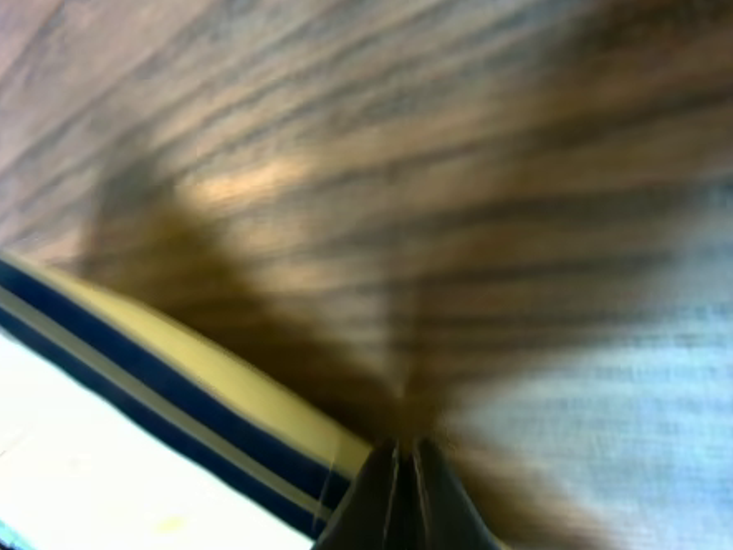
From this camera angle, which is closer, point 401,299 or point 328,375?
point 401,299

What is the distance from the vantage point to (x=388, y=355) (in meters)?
0.09

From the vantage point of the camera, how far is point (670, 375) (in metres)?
0.07

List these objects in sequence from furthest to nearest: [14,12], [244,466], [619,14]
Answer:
[244,466]
[14,12]
[619,14]

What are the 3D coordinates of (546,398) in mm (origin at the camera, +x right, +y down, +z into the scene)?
(29, 20, 83)

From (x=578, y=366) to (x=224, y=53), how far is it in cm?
6.2

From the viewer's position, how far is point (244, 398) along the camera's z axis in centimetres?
10.0

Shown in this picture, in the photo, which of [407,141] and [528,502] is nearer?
[407,141]

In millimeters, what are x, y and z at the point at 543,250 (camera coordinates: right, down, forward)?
(22, -3, 64)

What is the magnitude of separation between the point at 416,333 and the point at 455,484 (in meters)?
0.02

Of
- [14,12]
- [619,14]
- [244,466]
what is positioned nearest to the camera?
[619,14]

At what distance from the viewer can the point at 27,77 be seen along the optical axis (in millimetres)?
78

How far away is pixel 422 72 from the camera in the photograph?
0.05 m

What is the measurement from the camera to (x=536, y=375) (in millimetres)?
80

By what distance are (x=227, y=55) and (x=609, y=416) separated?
0.07 m

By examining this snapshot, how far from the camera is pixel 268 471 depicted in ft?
0.31

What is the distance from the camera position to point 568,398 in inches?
3.21

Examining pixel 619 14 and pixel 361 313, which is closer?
pixel 619 14

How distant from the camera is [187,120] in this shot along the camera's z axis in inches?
2.84

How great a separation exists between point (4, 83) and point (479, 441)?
3.78 inches

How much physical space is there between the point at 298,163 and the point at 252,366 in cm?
5.6

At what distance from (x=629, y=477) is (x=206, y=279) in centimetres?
8.2

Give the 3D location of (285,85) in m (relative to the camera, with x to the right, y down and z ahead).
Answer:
(-0.009, -0.022, 0.062)
